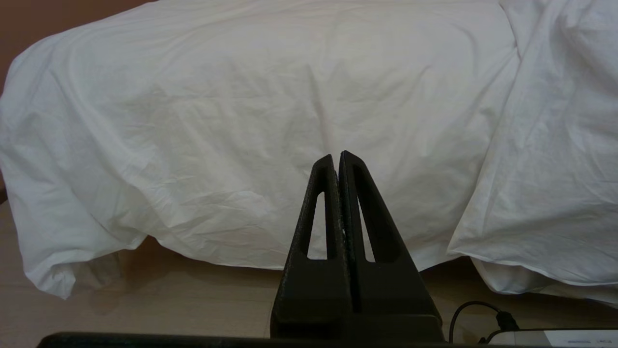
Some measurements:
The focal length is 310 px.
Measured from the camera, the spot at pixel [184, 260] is 36.5 in away.
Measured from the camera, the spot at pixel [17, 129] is 21.7 in away.
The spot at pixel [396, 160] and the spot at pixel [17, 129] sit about 25.7 in from each other.
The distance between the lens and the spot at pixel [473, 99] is 18.3 in.
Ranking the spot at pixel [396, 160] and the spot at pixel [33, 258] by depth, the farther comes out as the spot at pixel [33, 258].
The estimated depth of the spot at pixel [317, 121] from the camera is 20.0 in.
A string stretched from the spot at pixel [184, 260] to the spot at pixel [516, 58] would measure 36.2 in.
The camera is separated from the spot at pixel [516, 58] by 18.1 in.
